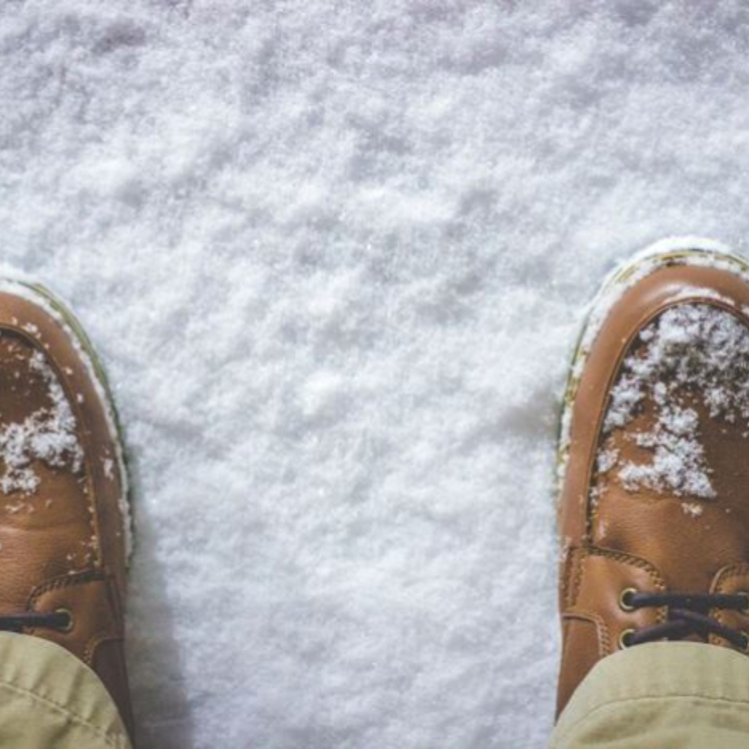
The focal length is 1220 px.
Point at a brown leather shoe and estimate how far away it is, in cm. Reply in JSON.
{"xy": [695, 471], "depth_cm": 49.0}
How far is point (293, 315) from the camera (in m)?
0.517
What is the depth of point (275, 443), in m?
0.519
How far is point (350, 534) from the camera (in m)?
0.522
